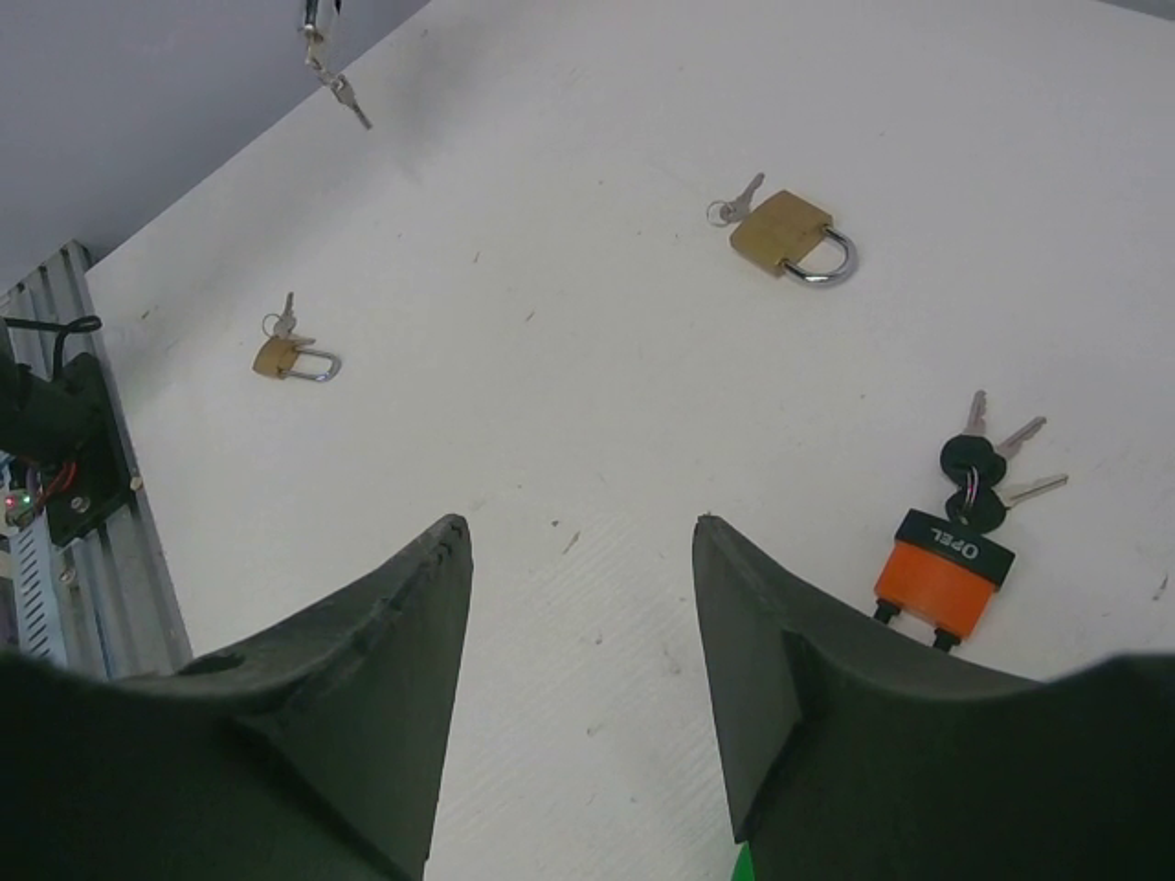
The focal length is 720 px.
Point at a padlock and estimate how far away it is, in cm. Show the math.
Pixel: (784, 228)
Opposite edges: (748, 214), (851, 272)
Apparent span = √((851 − 748)² + (272 − 214)²) = 118 px
Physical span ≈ 7.2 cm
Depth = focal length × physical span / apparent span = 720 × 7.2 / 118 = 43.9 cm
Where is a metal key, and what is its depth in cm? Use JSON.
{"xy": [984, 514], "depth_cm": 31.9}
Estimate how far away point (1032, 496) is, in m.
0.32
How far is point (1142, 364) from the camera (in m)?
0.33
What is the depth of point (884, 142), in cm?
44.8
